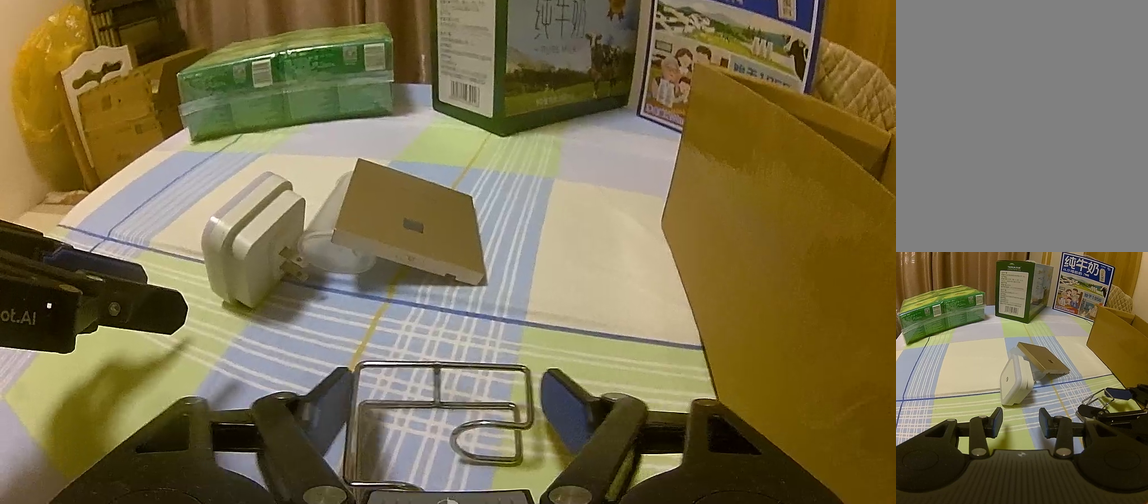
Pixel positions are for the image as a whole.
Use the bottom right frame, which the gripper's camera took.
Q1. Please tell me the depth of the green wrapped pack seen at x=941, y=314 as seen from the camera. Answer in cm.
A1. About 32.6 cm.

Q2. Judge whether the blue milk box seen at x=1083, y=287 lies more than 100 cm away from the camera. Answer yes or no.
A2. No.

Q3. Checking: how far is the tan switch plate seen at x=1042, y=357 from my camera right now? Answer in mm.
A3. About 270 mm.

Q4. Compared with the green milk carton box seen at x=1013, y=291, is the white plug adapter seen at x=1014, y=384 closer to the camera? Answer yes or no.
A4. Yes.

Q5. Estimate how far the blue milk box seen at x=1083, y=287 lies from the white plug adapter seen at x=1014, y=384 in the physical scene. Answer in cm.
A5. About 53.9 cm.

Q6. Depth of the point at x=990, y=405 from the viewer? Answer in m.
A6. About 0.222 m.

